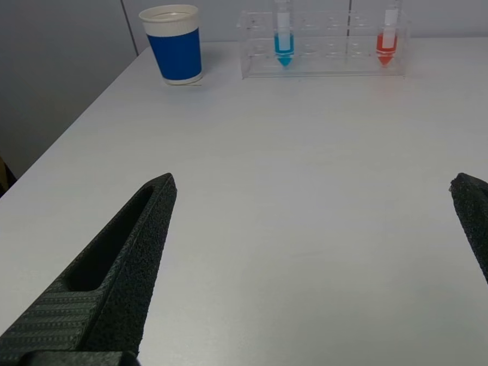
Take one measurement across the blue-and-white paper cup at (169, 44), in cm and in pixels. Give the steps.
True span ≈ 6.4 cm
Edge pixels: (151, 46), (199, 43)
Span in pixels = √((199 - 151)² + (46 - 43)²) = 48 px
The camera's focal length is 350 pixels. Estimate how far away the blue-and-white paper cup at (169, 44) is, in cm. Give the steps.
Depth = focal length · true span / span in pixels = 350 · 6.4 / 48 = 46.7 cm
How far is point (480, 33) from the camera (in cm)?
64.0
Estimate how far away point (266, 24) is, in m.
0.564
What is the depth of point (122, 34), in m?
0.665
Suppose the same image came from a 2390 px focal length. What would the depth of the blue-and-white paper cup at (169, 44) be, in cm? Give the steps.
Depth = focal length · true span / span in pixels = 2390 · 6.4 / 48 = 318.7 cm
